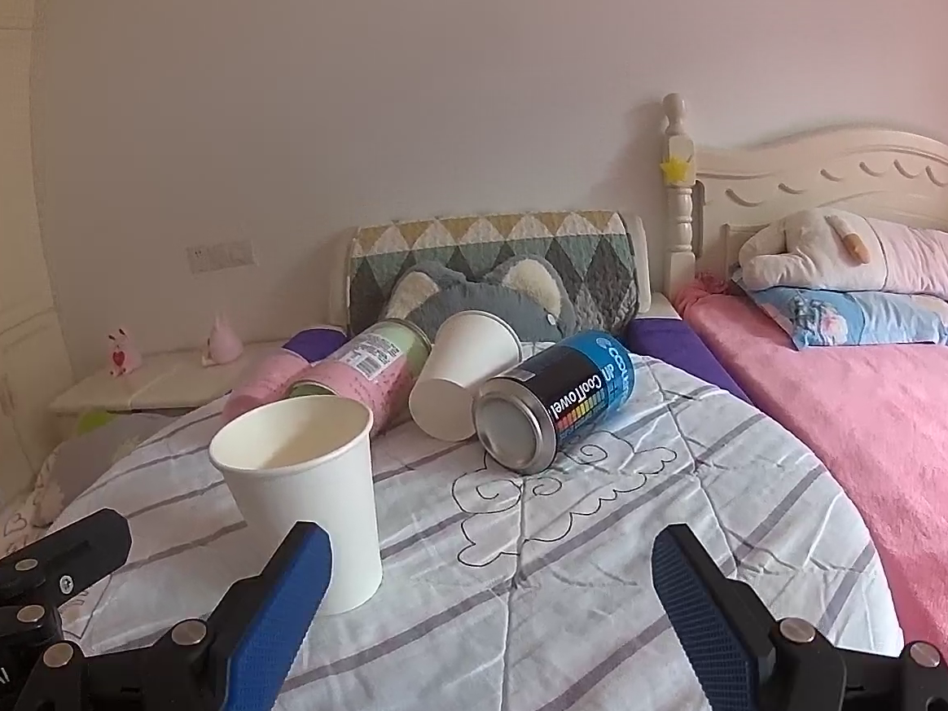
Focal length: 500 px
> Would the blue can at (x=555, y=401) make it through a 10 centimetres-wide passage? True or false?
True.
